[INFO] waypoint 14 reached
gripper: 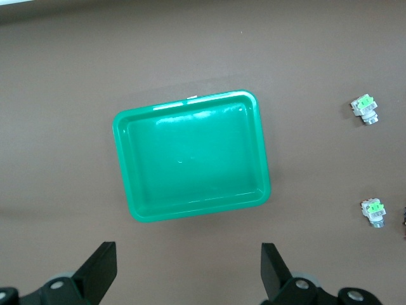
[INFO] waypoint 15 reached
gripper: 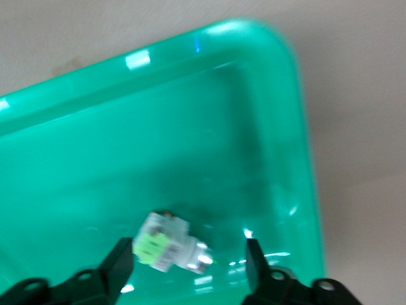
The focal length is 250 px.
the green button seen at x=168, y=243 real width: 4.8 cm
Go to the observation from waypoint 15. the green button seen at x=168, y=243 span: 7.4 cm
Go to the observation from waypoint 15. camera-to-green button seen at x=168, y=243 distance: 20.6 cm
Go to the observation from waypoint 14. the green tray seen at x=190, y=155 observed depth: 58.9 cm
